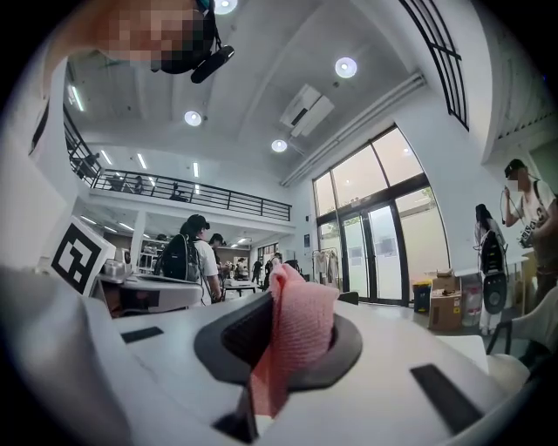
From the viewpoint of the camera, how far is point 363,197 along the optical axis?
3261 mm

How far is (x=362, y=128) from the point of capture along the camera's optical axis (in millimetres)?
2954

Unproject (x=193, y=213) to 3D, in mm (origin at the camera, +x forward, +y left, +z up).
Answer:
(3540, 2685, 380)

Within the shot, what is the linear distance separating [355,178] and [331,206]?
1.18m

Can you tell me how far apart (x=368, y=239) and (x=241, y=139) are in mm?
5606

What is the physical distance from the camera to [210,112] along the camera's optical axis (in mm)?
3401

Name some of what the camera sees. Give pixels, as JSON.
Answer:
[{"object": "cloth", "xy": [296, 335]}]

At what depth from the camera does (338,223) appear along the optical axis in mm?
3795

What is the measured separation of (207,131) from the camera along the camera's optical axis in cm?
411.6

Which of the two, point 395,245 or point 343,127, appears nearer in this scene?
point 395,245

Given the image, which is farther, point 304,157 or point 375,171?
point 304,157

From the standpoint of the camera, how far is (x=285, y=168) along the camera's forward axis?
604.2cm

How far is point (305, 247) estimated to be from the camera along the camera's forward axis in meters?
4.61

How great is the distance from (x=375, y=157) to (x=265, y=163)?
432.2 cm

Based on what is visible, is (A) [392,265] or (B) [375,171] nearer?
(A) [392,265]

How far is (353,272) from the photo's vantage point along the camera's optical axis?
10.589 feet

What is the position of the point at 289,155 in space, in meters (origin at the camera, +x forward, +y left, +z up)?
(5.342, -0.311, 3.104)

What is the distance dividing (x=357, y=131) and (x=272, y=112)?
2852mm
